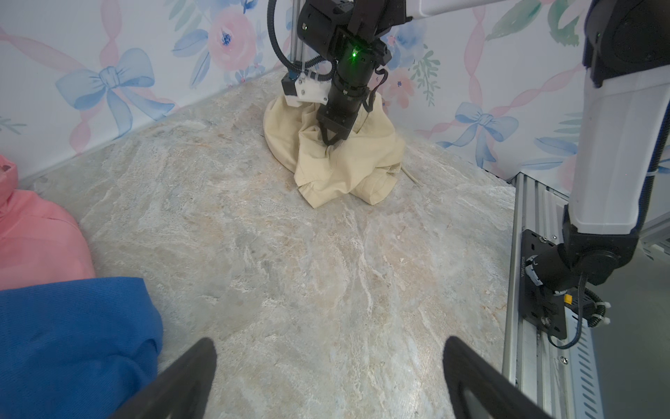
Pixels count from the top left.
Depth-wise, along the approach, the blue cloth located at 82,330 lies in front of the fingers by 3.5 in.
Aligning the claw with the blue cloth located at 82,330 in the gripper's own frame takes 9.0 in left and 4.0 in down.
